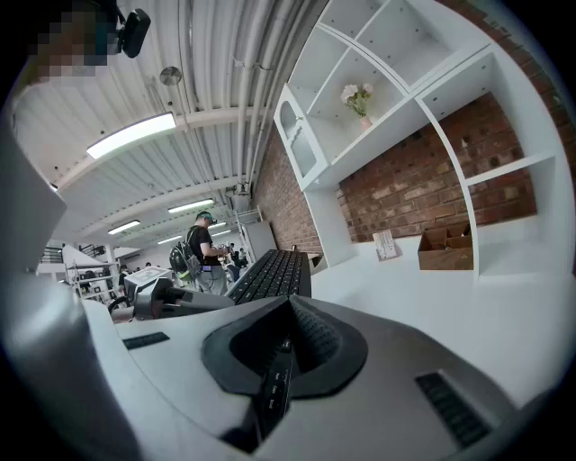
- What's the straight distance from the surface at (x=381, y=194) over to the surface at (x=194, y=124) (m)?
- about 2.219 m
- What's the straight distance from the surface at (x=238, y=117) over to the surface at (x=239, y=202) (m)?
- about 2.977 m
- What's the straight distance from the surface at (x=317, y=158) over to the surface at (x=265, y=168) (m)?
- about 2.029 m
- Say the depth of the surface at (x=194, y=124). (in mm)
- about 1309 mm
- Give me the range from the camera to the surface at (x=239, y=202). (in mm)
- about 4138 mm
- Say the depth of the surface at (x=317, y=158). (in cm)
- about 61.4 cm
